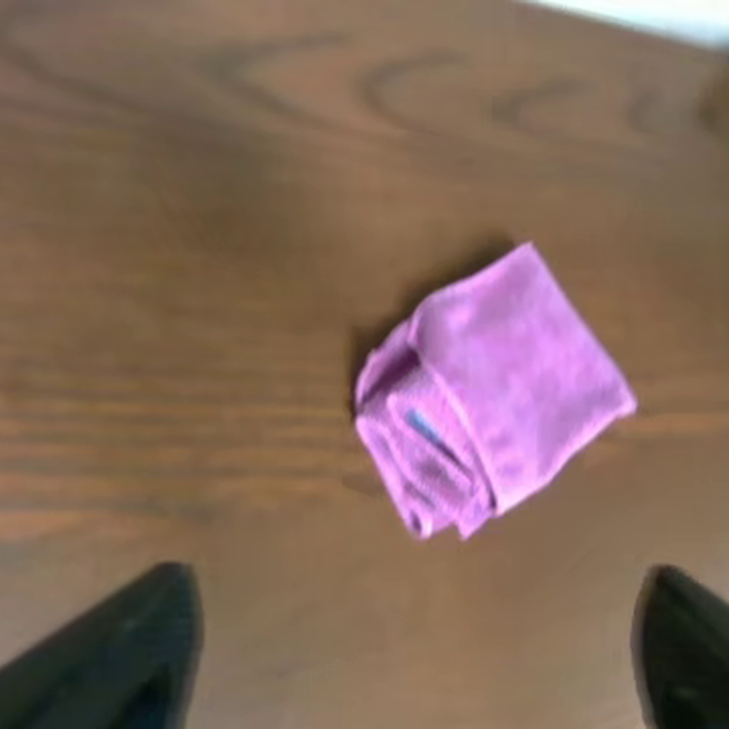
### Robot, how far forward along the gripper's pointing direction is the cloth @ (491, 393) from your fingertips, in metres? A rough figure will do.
0.23

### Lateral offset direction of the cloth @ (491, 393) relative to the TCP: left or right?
right

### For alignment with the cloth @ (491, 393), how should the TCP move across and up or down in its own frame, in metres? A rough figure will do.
right 0.04, then down 0.09

